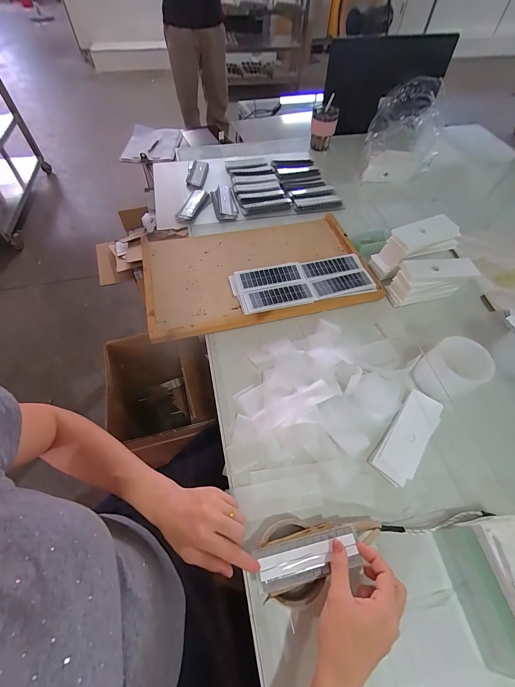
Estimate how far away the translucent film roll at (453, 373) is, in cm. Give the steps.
Edges: (419, 389), (485, 348)
Physical span ≈ 13.3 cm
Span in the image = sqrt((485 - 419)^2 + (389 - 348)^2) = 78 px
Focal length ≈ 290 px
Distance from the camera = focal length * physical span / span in the image = 290 * 13.3 / 78 = 49.4 cm
